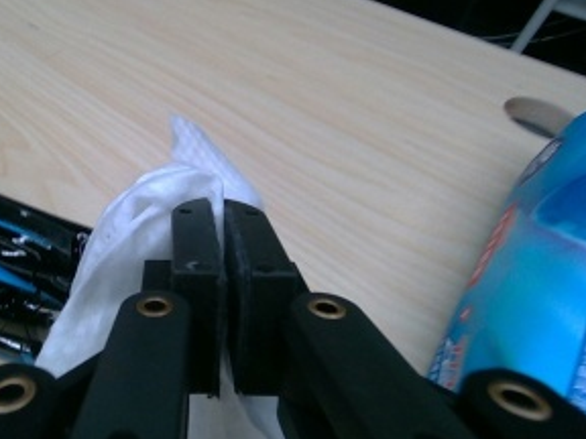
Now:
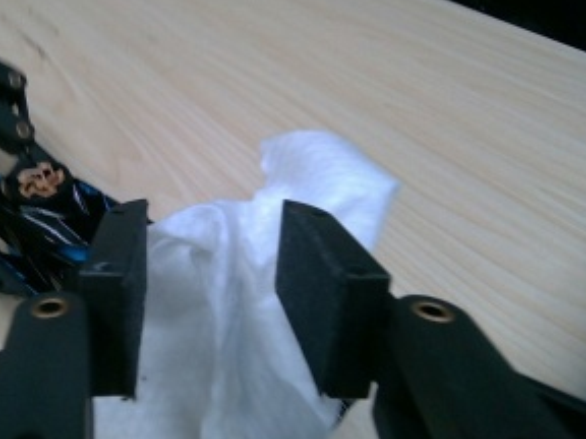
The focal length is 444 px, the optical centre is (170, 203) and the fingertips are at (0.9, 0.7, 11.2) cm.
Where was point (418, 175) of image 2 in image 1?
[301, 138]
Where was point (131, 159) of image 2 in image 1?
[18, 148]
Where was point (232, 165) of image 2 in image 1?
[126, 146]
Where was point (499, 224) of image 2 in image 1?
[373, 175]
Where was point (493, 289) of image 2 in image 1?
[372, 233]
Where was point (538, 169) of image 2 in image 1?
[400, 124]
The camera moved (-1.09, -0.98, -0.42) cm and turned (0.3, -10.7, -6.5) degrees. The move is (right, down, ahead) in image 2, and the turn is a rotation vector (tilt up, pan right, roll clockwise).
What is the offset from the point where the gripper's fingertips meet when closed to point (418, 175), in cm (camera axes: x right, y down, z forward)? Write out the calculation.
Same point in image 1: (301, 138)
Lens distortion: small
Without the rotation = (301, 138) rotated by (-0.3, 10.7, 6.5) degrees = (404, 157)
Shift in y = 157 - 175 = -18 px
Pixels from centre = 157 - 203 = -46 px
Depth = (focal length * move down - pixels from centre * move ahead) / shift = (444 * (-0.98) - (-46) * (-0.42)) / (-18) = (-435.12 - 19.32) / (-18) = -454.44 / (-18) = 25.2 cm
Right of the camera = (x - centre x) * depth / focal length = (418 - 170) * 25.2 / 444 = 14.1 cm
Down from the camera = (y - centre y) * depth / focal length = (175 - 203) * 25.2 / 444 = -1.6 cm
Offset = (right, down, depth) - fingertips = (14.1, -1.6, 25.2) - (0.9, 0.7, 11.2) = (13.2, -2.3, 14.0) cm
Would the fingertips close on that exact spot? no
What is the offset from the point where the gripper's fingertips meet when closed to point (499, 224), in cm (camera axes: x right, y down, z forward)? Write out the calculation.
Same point in image 1: (373, 175)
Lens distortion: small
Without the rotation = (373, 175) rotated by (-0.3, 10.7, 6.5) degrees = (486, 205)
Shift in y = 205 - 224 = -19 px
Pixels from centre = 205 - 203 = 2 px
Depth = (focal length * move down - pixels from centre * move ahead) / shift = (444 * (-0.98) - 2 * (-0.42)) / (-19) = (-435.12 - (-0.84)) / (-19) = -434.28 / (-19) = 22.9 cm
Right of the camera: about 17.2 cm
Down from the camera: about 1.1 cm
Offset = (right, down, depth) - fingertips = (17.2, 1.1, 22.9) - (0.9, 0.7, 11.2) = (16.3, 0.4, 11.7) cm
Would the fingertips close on that exact spot? no
